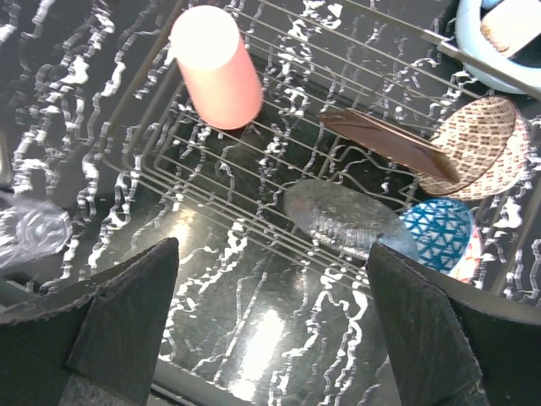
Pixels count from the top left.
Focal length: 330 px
**Question:** How far must the end effector move forward until its tips are level with the blue patterned bowl at column 440, row 224? [m] Number only.
**Answer:** 0.116

**Question:** In gripper-forward terms, how far away is the beige patterned bowl at column 483, row 139 from the tips? [m] Number only.
**Answer:** 0.218

**Question:** how far r the fingers from the salmon-pink cup at column 222, row 82
[m] Number only.
**Answer:** 0.219

**Question:** quick check: the beige patterned bowl at column 483, row 139 left or right of the tool tip
**Answer:** right

**Question:** Test item: indicate whether the blue patterned bowl at column 440, row 224 is located left or right of the gripper.
**Answer:** right

